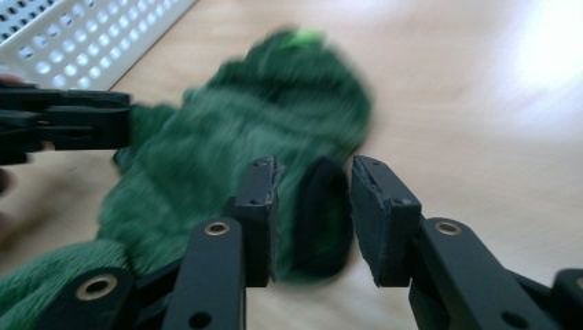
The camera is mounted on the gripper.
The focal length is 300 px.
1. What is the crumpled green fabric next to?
It is next to a white container full of holes.
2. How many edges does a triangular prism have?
Nine edges
3. Which is the closer of the two, the spot located at (x=319, y=220) or the spot at (x=395, y=55)?
spot located at (x=319, y=220)
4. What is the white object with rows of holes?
Basket
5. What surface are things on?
They are on a light brown tabletop.
